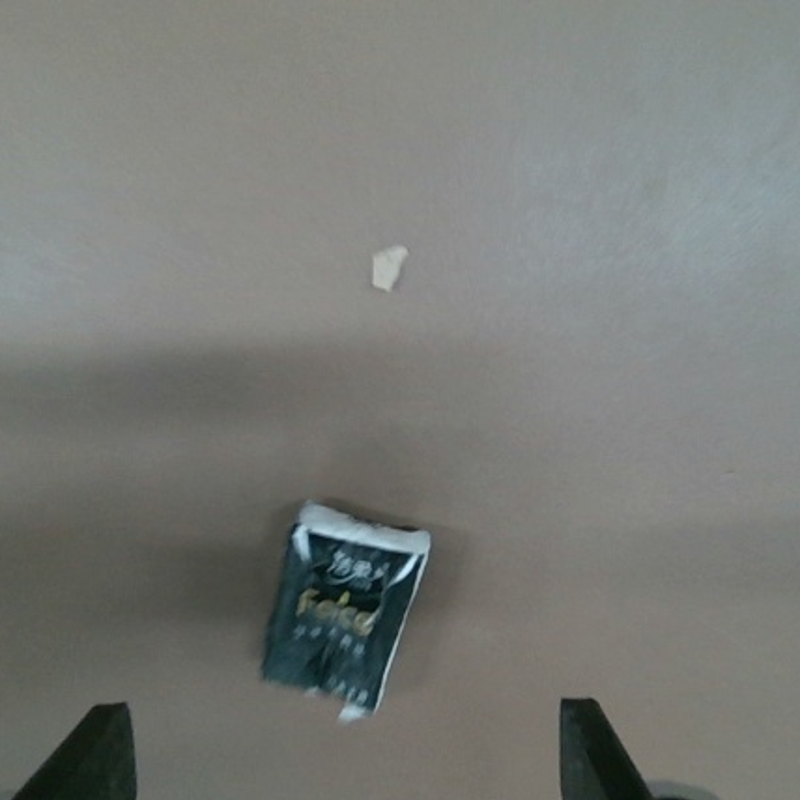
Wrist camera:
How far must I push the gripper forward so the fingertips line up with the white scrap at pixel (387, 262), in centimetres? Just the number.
12.8
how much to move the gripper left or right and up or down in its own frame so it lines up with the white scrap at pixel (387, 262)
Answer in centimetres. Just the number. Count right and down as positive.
(0.9, -11.8)
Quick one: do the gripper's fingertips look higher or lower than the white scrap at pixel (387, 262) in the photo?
lower
